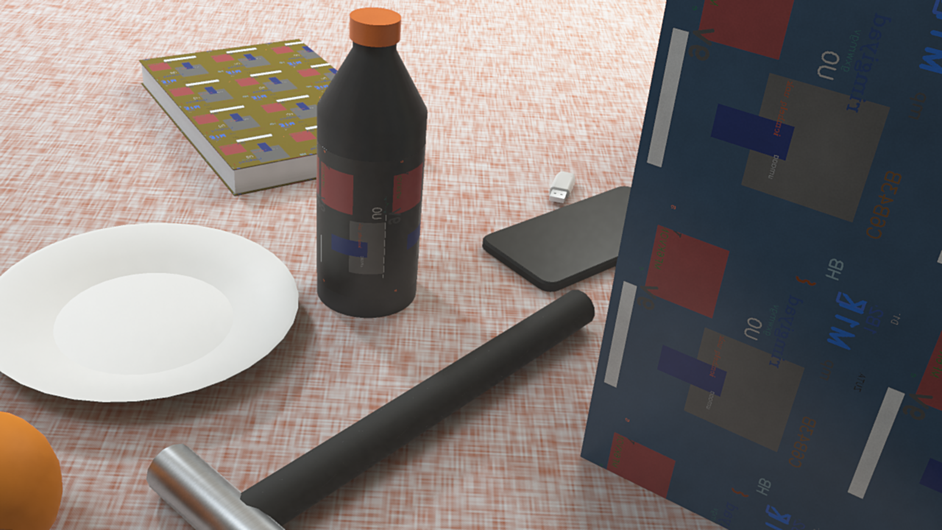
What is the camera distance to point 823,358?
0.46 meters

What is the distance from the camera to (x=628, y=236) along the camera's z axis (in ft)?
1.62

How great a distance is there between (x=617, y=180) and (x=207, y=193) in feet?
1.09

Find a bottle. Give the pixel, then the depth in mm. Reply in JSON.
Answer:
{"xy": [369, 174], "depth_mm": 610}

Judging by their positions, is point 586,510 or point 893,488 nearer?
point 893,488

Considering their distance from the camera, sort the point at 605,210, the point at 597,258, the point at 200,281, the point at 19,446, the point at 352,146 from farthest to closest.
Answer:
the point at 605,210, the point at 597,258, the point at 200,281, the point at 352,146, the point at 19,446

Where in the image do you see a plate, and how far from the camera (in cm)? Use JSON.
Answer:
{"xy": [142, 311], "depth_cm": 64.6}

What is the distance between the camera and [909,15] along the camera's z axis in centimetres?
38.2

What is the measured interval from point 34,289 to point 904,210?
0.51m

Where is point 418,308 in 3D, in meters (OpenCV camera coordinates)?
(-0.035, 0.029, 0.681)

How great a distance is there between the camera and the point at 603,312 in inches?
27.35

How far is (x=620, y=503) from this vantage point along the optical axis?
54.5cm

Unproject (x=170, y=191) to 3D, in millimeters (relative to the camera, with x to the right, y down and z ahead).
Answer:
(-230, -56, 784)

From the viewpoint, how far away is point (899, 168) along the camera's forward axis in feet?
1.34

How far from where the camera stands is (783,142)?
0.43 m

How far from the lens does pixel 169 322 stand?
640 mm

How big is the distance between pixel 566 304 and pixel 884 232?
26.0 cm

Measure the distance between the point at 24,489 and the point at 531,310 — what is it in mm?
345

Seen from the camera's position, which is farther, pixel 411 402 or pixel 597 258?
pixel 597 258
